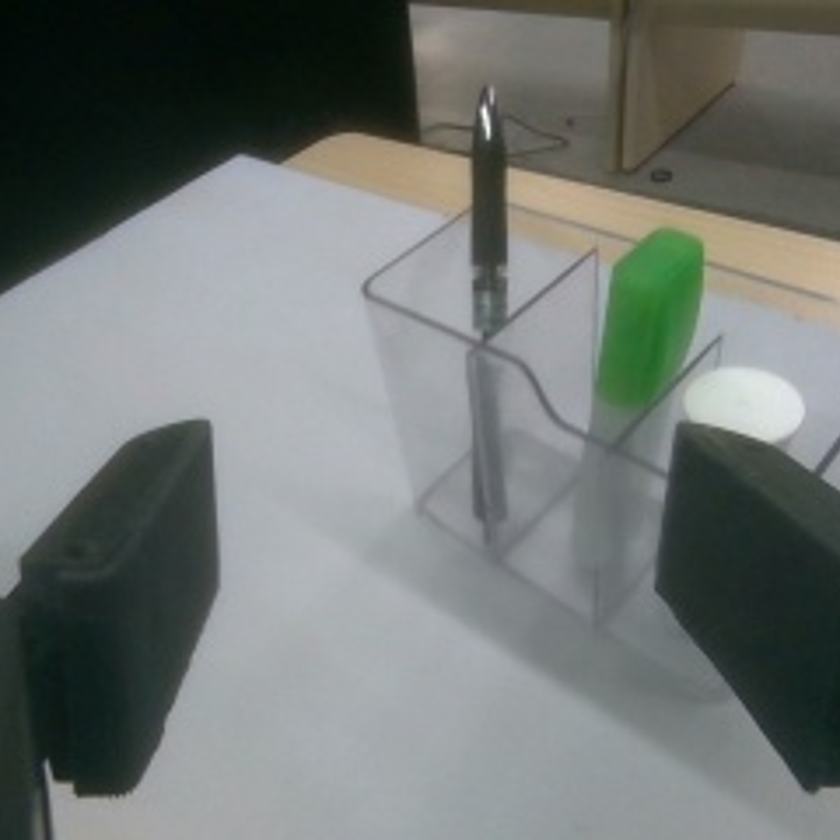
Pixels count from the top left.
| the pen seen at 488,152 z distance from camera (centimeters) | 23 |
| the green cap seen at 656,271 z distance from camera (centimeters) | 17 |
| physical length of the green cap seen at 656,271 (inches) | 2 |
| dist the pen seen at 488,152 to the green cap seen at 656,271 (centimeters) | 8 |
